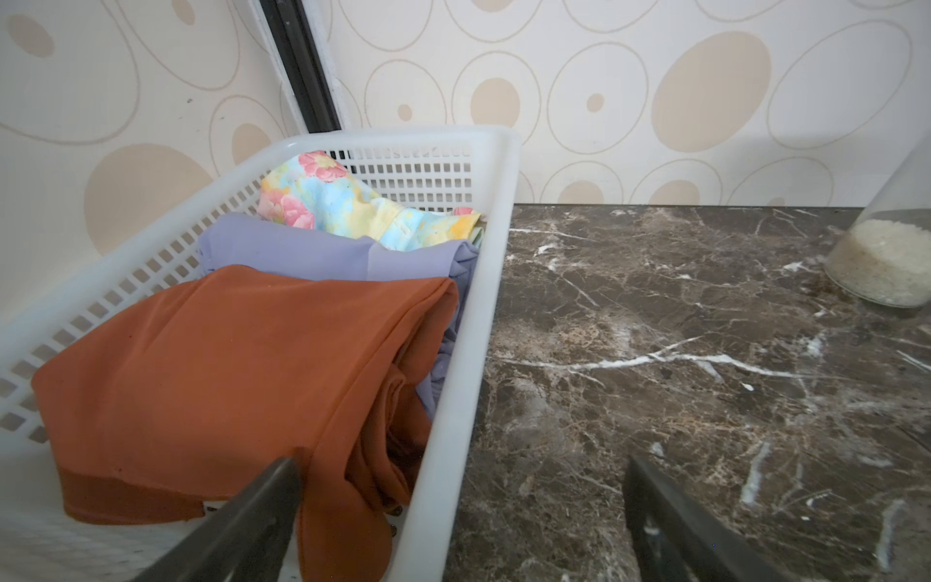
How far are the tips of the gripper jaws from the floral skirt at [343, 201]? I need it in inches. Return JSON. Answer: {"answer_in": 9.9}
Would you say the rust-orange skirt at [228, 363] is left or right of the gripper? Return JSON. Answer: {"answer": "left"}
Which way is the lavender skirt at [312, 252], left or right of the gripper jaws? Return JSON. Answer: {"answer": "left"}
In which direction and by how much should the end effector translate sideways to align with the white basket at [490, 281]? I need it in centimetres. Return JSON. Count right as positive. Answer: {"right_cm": 1.4}
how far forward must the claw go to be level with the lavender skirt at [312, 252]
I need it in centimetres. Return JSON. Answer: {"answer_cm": 15.6}
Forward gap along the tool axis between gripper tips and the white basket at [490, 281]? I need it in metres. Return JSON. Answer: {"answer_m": 0.080}
